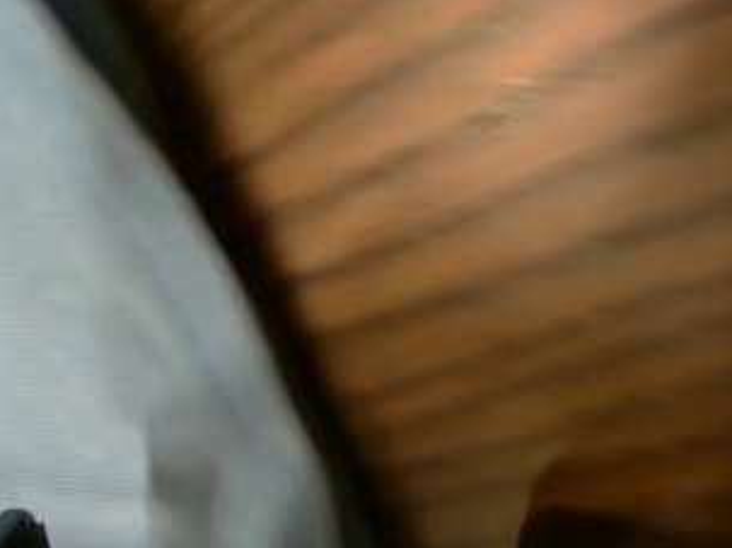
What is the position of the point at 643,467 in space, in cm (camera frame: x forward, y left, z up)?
(9.2, -3.1, -2.2)

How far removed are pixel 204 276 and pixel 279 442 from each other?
0.080ft

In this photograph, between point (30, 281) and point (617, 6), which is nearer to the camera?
point (617, 6)

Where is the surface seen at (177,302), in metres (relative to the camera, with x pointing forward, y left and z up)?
(0.102, 0.025, -0.004)

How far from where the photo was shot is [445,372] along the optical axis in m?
0.098

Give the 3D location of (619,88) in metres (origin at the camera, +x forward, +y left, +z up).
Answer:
(0.083, -0.026, 0.019)

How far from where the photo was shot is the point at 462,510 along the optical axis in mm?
102

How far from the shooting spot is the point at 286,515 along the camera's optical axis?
0.105 m

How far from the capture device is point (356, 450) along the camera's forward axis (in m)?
0.106

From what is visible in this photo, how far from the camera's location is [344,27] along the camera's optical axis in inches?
3.62

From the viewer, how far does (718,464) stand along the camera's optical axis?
89 mm

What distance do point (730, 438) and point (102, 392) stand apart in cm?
8.1

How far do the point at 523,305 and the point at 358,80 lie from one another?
32 mm

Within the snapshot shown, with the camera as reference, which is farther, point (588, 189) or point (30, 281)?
point (30, 281)

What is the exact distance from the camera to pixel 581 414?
9.3 cm

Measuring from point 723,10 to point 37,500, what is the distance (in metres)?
0.117

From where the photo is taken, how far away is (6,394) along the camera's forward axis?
0.398 feet

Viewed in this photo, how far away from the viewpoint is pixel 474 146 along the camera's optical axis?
0.090 metres

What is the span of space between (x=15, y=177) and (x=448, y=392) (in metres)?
0.064

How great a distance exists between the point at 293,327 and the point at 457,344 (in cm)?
2.2

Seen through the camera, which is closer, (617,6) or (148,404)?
(617,6)
